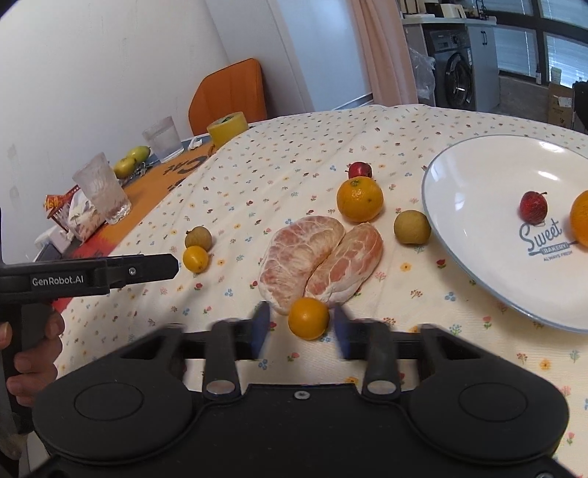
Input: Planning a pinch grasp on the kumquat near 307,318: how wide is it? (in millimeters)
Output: 25 mm
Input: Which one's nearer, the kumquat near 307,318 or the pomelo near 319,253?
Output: the kumquat
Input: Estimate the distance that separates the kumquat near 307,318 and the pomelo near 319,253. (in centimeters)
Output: 6 cm
